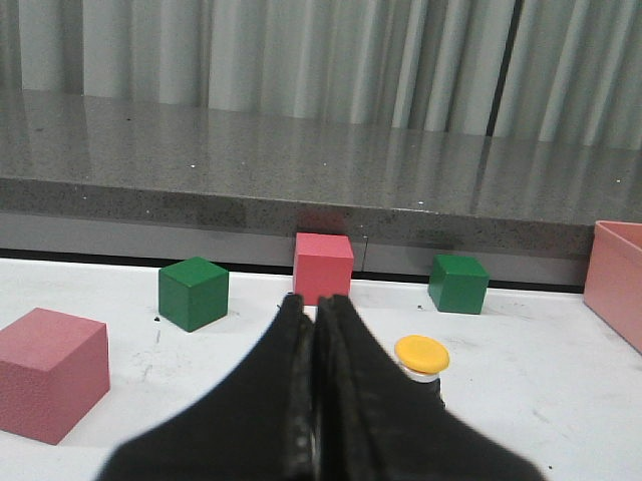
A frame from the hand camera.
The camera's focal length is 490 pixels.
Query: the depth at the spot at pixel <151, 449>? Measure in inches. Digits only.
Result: 2.3
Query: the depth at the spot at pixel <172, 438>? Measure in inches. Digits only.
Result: 2.4
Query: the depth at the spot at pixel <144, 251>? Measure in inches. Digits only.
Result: 22.8
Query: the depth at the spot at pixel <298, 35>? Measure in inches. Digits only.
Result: 43.3
